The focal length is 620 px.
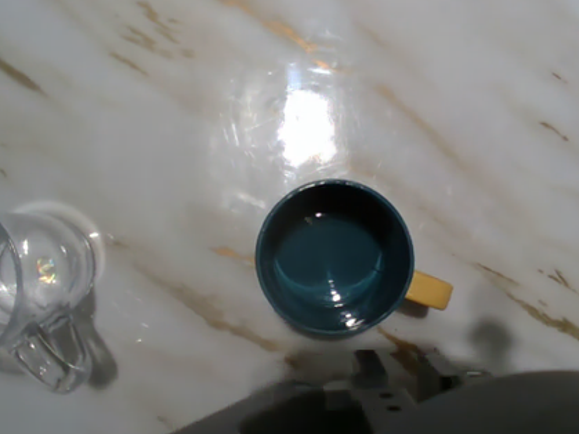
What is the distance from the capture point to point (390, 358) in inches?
16.88

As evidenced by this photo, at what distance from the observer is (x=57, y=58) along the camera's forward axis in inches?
17.12

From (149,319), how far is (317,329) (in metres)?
0.152

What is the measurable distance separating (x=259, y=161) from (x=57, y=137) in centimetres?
14.0

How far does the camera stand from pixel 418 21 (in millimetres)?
431

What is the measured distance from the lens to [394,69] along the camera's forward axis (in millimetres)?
431

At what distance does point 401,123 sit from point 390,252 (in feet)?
0.305

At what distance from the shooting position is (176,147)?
1.420 feet

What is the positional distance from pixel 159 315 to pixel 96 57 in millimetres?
184

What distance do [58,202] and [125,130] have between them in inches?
2.66

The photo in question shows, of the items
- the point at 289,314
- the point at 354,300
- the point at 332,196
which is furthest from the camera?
the point at 354,300

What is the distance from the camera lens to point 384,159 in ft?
1.411

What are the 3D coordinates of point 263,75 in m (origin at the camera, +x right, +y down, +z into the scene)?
(-0.018, -0.098, 0.432)

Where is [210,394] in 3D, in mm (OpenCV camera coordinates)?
(-54, 122, 431)

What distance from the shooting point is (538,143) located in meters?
0.429

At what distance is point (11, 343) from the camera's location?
32.5cm

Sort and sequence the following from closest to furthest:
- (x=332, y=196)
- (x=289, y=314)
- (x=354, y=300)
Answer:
(x=289, y=314) < (x=332, y=196) < (x=354, y=300)

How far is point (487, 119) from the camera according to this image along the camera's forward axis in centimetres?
42.9

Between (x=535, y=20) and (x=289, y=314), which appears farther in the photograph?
(x=535, y=20)

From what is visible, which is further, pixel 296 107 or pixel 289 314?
pixel 296 107

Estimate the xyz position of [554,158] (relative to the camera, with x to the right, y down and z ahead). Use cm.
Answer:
(18.2, -4.0, 42.8)

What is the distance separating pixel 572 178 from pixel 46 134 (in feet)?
1.191
